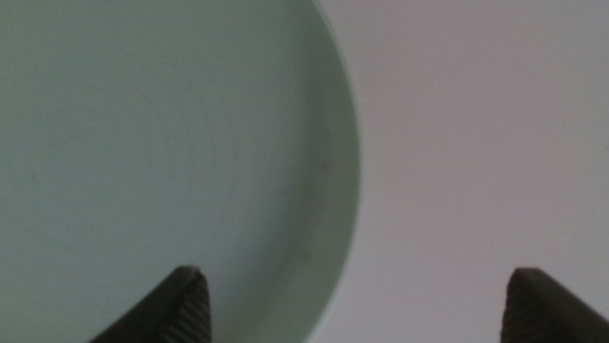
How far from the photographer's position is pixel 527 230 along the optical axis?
0.21 m

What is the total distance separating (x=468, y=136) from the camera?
20.8 cm

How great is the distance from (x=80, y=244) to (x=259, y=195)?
0.207 ft

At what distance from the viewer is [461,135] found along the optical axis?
208mm

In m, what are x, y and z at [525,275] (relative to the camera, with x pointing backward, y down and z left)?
(-0.113, 0.019, -0.040)

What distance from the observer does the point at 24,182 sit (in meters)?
0.22

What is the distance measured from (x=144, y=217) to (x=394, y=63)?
0.10 meters

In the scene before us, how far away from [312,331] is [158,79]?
97 millimetres

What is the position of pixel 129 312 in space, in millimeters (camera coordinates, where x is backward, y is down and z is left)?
(-98, 21, 26)

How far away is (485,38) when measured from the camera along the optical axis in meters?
0.20

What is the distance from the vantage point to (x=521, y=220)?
0.689 feet

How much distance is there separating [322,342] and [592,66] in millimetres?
128

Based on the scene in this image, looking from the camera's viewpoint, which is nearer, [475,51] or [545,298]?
[545,298]

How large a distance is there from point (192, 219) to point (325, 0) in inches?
3.35

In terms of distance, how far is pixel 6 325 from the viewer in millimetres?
224

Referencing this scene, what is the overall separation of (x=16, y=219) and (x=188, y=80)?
0.07 m

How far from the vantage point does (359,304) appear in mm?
217

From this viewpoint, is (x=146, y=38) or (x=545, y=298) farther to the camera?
(x=146, y=38)

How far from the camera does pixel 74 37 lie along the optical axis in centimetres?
21.0

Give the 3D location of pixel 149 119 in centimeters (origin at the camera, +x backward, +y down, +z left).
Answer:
(-21.2, -1.7, 5.2)
